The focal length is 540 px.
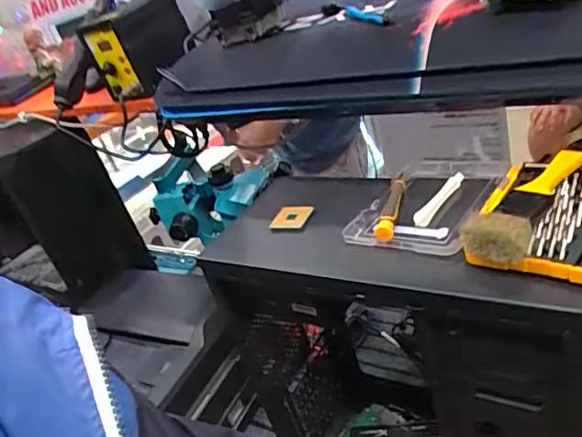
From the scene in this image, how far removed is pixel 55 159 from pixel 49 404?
37.69 inches

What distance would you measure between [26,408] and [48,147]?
961 millimetres

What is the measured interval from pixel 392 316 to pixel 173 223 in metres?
0.48

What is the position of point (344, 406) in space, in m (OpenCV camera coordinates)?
(0.083, 0.292, 0.843)

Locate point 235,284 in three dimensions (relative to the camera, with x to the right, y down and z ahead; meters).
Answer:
(-0.060, 0.071, 0.589)

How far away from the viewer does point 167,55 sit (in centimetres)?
114.8

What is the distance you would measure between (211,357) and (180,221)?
13.42 inches

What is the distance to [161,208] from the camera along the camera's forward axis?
3.801 feet

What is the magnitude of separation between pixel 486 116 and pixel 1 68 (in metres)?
1.75

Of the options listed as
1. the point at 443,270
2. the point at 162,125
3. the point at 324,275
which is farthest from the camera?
the point at 162,125

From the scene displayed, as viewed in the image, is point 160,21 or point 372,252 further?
point 160,21

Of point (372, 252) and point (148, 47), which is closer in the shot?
point (372, 252)

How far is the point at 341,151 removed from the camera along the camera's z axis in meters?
1.78

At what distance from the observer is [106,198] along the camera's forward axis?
1190 millimetres

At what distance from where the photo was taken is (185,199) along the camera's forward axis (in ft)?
3.86

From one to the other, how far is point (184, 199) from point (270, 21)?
1.506 feet

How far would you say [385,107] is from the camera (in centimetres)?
62.1

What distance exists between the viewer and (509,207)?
17.62 inches

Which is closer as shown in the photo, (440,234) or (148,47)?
(440,234)

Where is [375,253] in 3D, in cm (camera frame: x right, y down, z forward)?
(7.9, 3.3, 50.2)

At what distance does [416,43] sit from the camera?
0.62 meters

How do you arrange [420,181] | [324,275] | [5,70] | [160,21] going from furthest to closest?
[5,70]
[160,21]
[420,181]
[324,275]

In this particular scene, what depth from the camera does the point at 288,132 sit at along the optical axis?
1615 mm
